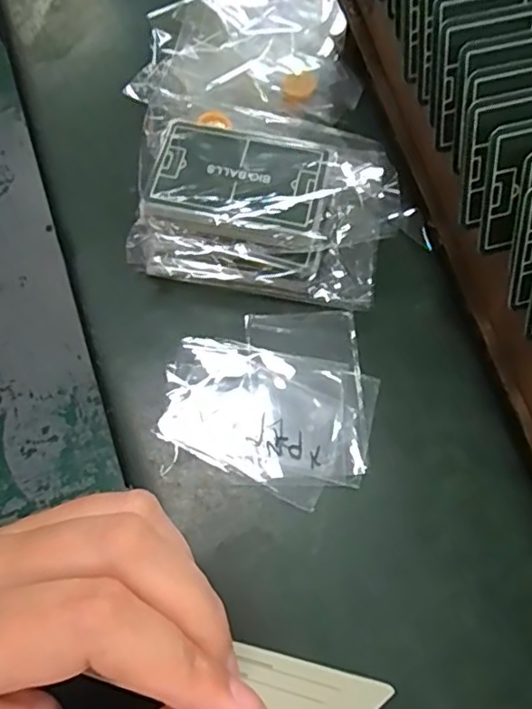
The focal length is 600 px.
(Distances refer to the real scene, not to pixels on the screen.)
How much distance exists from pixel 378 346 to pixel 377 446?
0.05m

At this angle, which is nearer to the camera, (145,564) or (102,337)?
(145,564)

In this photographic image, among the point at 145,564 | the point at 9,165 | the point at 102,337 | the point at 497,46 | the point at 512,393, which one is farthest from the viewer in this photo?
the point at 9,165

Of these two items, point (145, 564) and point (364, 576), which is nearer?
point (145, 564)

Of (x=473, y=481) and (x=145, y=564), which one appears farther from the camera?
(x=473, y=481)

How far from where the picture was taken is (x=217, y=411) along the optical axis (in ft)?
0.97

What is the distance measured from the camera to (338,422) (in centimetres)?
30.0

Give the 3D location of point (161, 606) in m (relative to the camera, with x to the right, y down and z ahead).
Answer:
(-0.026, 0.062, 0.145)

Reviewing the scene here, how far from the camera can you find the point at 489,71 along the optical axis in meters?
0.24

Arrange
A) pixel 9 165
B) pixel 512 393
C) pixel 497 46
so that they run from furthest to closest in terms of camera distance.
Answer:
1. pixel 9 165
2. pixel 512 393
3. pixel 497 46

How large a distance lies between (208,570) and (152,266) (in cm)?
15.8

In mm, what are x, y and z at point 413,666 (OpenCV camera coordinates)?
(65, 138, 259)

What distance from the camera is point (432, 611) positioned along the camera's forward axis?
0.27 m

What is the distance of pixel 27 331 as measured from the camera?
3.760 feet

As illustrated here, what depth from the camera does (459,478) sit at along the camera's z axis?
290mm

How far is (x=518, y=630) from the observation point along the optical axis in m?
0.27

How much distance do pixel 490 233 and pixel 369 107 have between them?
0.16 metres

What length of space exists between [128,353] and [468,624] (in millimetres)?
211

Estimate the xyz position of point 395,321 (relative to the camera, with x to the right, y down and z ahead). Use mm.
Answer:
(69, -17, 320)

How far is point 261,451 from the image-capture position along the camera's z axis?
293 mm

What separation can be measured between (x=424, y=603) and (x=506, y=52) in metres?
0.24

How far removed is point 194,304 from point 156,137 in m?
0.09

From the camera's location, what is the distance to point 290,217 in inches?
11.64
